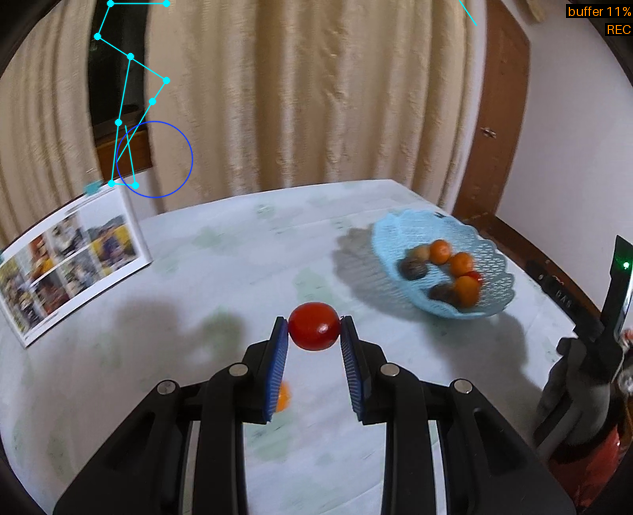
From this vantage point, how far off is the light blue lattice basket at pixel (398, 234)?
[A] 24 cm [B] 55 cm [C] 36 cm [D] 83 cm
[C] 36 cm
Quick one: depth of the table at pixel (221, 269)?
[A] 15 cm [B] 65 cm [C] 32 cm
[C] 32 cm
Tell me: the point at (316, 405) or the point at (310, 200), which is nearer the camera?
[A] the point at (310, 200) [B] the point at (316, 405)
[B] the point at (316, 405)
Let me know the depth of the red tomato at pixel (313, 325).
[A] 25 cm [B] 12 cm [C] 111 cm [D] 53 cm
[B] 12 cm
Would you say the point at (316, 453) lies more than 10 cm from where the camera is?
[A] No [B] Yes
[B] Yes
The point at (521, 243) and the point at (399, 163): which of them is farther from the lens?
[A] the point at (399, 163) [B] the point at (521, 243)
[B] the point at (521, 243)
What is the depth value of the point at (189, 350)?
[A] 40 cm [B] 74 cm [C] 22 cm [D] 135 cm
[C] 22 cm
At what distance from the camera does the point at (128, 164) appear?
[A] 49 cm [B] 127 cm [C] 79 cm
[A] 49 cm
